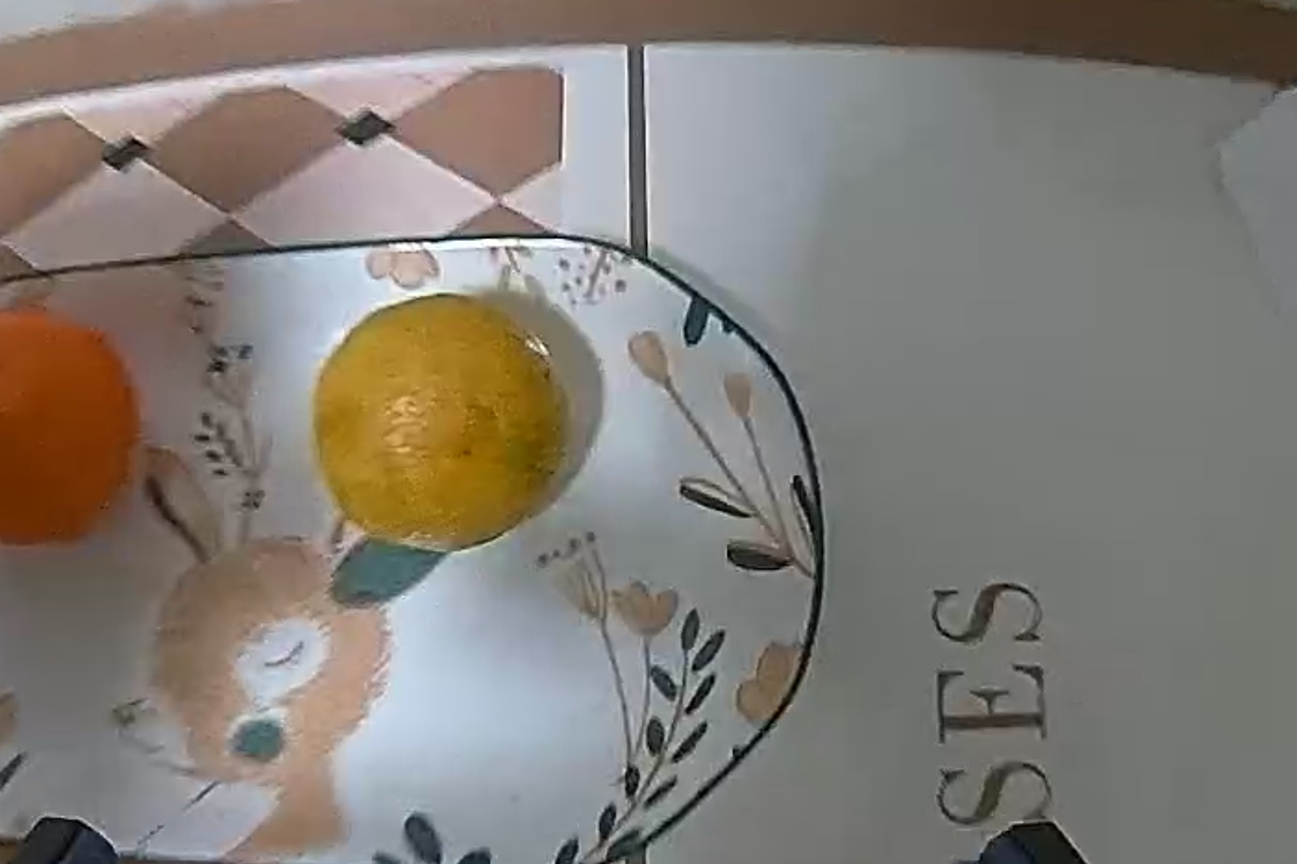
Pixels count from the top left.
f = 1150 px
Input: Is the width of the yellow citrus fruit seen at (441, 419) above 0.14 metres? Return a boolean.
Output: False
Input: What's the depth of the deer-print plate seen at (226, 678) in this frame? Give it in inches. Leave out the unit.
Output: 10.9
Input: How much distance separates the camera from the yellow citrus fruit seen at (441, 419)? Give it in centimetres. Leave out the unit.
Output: 24.2
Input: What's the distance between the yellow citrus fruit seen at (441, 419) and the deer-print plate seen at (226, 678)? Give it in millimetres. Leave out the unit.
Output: 90
